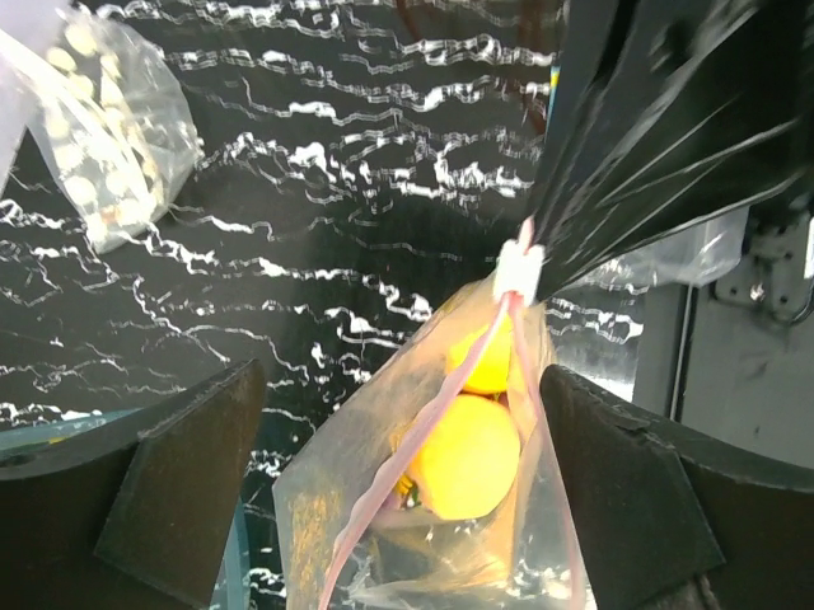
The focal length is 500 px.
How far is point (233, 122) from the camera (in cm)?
53.5
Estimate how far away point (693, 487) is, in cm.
6.9
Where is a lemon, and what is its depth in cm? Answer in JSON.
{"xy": [462, 470], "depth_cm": 31.9}
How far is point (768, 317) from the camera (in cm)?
42.5
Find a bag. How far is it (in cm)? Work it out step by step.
Pixel: (115, 132)
Edges: (40, 148), (177, 84)
Size in the image = √((177 - 40)² + (148 - 84)²) = 151 px
Actual size ≈ 16.4 cm
Depth = focal length · actual size / size in the image = 500 · 16.4 / 151 = 54.3 cm
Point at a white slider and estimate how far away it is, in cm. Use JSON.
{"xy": [518, 270], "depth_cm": 13.8}
